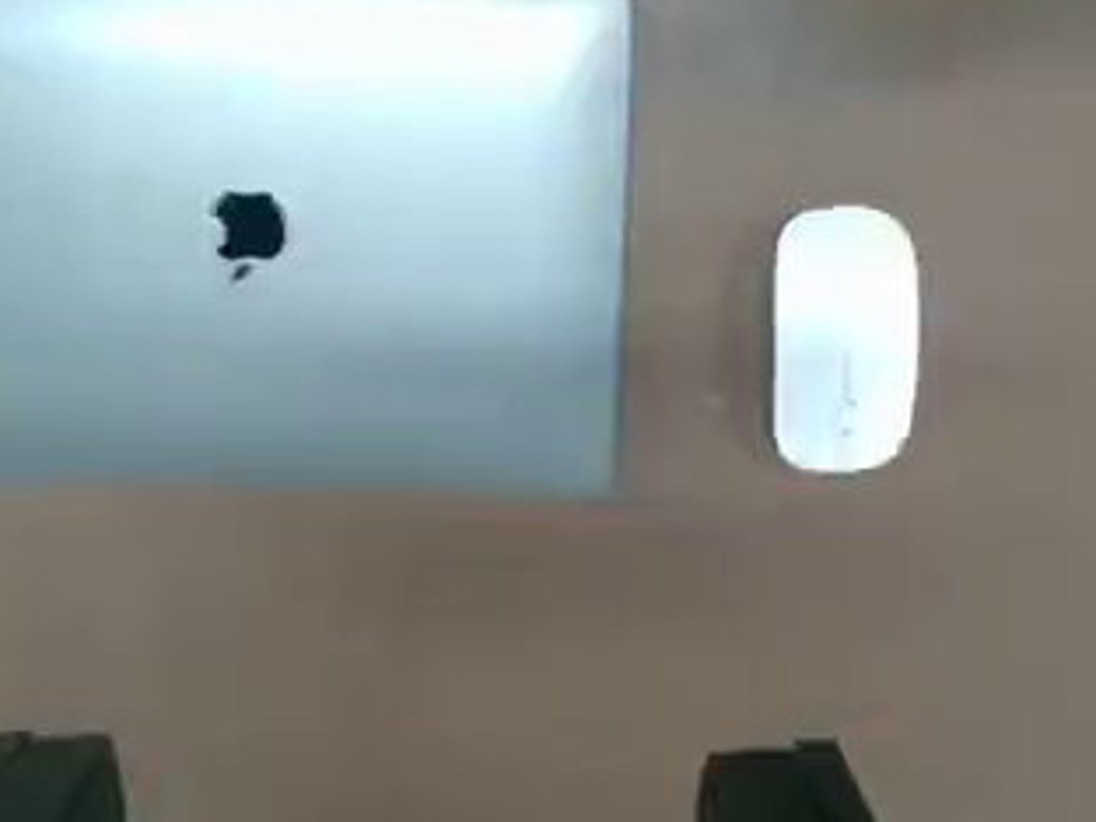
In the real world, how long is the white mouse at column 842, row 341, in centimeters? 11.3
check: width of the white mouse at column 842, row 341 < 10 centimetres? Yes.
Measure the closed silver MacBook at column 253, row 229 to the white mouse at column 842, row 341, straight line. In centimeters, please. 24.6
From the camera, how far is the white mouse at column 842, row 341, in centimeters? 55.8
